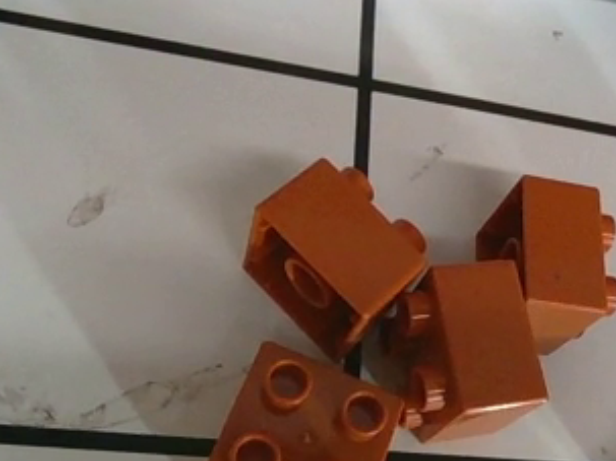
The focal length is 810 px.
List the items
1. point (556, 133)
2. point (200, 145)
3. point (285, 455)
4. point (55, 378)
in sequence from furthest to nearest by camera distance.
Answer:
point (556, 133) > point (200, 145) > point (55, 378) > point (285, 455)

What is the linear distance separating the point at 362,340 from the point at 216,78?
0.254 ft

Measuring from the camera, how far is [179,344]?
18.0 centimetres

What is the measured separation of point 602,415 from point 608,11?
0.432 ft

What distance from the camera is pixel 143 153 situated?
0.656 feet

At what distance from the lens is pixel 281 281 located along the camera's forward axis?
184 mm

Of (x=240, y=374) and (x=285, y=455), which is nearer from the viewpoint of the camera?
(x=285, y=455)

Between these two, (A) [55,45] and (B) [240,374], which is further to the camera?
(A) [55,45]

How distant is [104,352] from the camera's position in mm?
177

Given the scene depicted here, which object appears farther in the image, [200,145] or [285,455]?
[200,145]

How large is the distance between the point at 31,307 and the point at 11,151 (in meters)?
0.038

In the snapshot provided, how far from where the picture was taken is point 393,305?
17.0 cm

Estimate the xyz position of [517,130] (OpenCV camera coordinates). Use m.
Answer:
(0.058, -0.028, 0.222)

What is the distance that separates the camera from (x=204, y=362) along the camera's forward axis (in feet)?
0.588

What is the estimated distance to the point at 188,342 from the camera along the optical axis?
7.12 inches

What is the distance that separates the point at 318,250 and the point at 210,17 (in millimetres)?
88

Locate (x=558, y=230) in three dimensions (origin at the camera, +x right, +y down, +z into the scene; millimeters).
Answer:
(55, 0, 172)

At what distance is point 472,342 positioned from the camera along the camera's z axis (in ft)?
0.515

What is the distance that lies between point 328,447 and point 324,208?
0.157 ft

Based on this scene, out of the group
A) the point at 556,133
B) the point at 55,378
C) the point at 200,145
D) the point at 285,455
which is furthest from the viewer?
the point at 556,133

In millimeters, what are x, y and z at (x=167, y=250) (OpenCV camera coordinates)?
(-31, 5, 190)

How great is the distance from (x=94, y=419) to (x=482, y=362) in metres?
0.081

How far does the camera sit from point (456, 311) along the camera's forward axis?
159 millimetres
